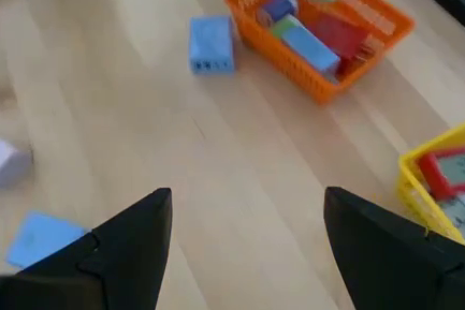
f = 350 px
**How far is the orange bin at (318,27) displaced vertically from the end effector's aim, in the end effector frame? Report lengths in cm.**
Up: 4.2 cm

**How far left or right should I steer the arm to line up with the orange bin at (318,27)? Report lengths in cm.**
Right: 9.2 cm

**Quick check: fingertips to the orange bin at (318,27), along the approach axis, how far? Report lengths in cm.**
28.9 cm

